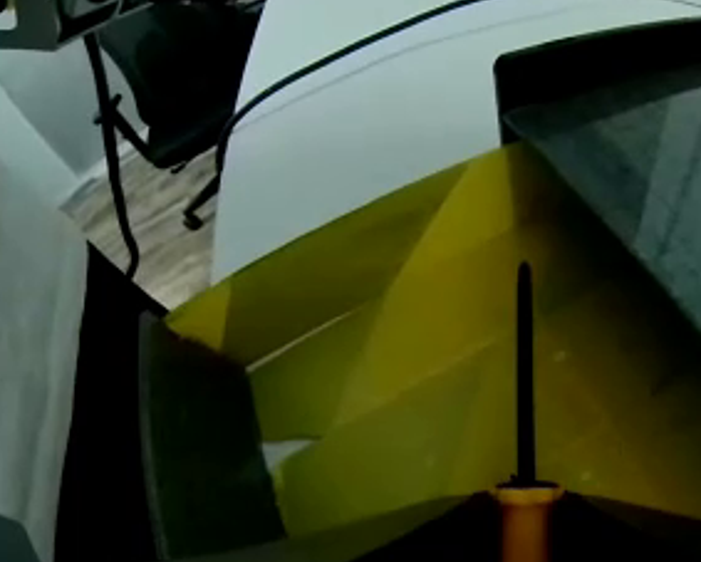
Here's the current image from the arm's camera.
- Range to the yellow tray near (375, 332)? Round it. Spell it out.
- fifteen centimetres
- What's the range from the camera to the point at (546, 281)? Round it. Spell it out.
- thirteen centimetres
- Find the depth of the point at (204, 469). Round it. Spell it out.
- twelve centimetres
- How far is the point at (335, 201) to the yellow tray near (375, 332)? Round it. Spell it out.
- nine centimetres
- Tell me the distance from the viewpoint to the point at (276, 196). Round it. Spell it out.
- twenty-four centimetres
